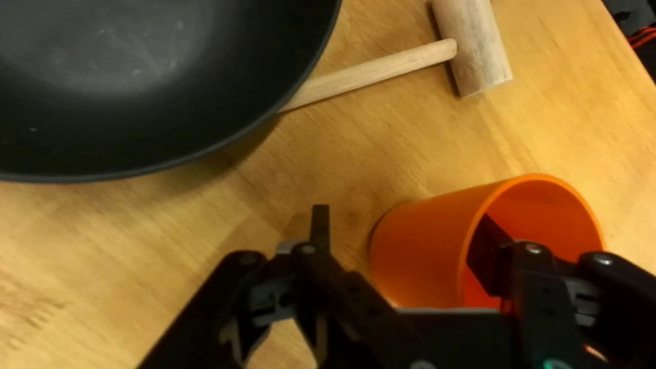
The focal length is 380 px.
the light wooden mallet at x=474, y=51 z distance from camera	21 cm
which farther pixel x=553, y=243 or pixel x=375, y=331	pixel x=553, y=243
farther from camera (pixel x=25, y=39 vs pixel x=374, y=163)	pixel x=374, y=163
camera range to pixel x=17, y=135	13 cm
